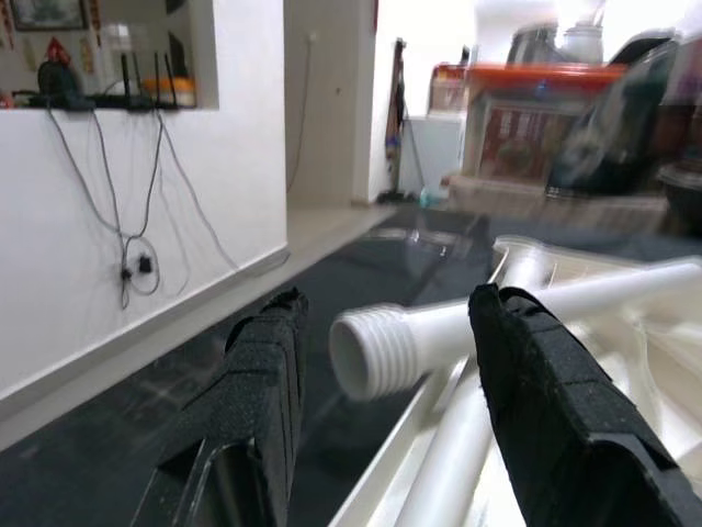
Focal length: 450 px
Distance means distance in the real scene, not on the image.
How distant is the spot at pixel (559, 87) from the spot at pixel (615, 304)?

0.878m

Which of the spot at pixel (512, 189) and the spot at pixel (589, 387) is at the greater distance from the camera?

the spot at pixel (512, 189)

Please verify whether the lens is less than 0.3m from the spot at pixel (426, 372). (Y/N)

Y

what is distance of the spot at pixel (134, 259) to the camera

1.530m

